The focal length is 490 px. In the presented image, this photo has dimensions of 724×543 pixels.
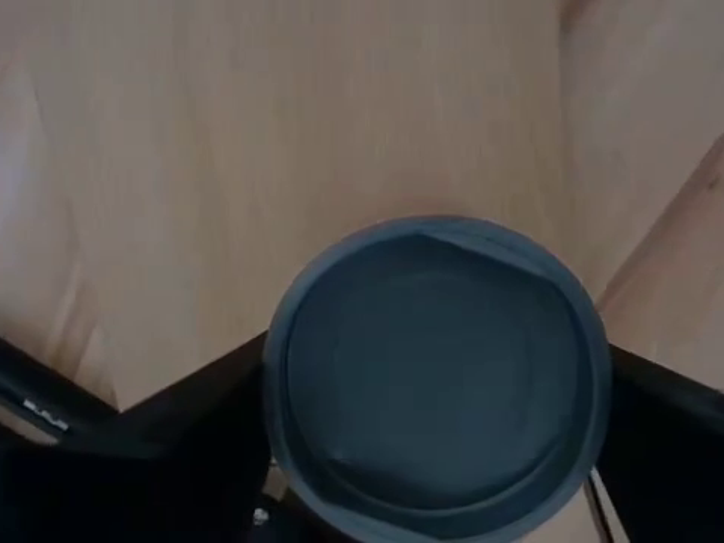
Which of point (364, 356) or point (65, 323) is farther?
point (65, 323)

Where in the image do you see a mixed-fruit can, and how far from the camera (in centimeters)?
(436,370), 9.2 centimeters

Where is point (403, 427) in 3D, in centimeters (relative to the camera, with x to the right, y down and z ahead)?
(0.8, 3.0, 9.4)

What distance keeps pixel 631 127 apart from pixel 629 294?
72 millimetres

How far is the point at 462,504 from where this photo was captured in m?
0.09

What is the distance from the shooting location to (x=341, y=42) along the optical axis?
169 mm

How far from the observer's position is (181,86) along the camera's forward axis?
0.19 m

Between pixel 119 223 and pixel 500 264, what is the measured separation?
0.564 ft

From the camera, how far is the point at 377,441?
9.4cm

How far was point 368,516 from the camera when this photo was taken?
0.09 metres

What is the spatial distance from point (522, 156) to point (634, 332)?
0.11 meters

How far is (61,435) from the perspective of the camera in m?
0.27

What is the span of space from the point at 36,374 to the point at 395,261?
0.27 metres

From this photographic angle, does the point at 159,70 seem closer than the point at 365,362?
No

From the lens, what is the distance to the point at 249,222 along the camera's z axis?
0.630ft

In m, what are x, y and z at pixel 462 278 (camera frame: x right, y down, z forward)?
(0.019, 0.001, 0.090)

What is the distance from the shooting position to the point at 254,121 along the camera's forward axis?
0.18m

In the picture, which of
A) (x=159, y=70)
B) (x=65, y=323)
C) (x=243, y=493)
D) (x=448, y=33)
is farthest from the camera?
(x=65, y=323)
